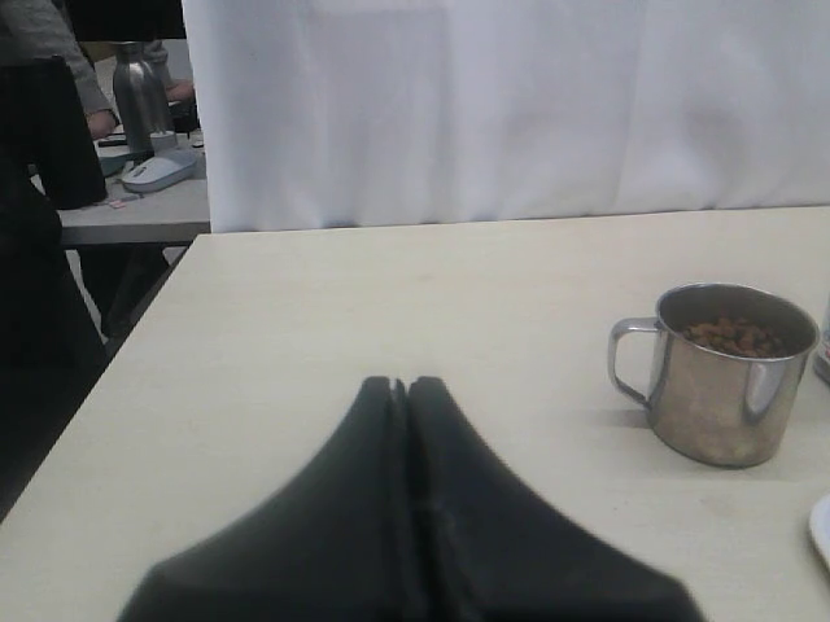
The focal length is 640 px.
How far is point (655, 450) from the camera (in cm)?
38.6
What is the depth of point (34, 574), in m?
0.332
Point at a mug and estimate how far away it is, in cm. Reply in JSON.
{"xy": [719, 407], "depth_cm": 35.3}
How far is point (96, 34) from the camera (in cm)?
92.1
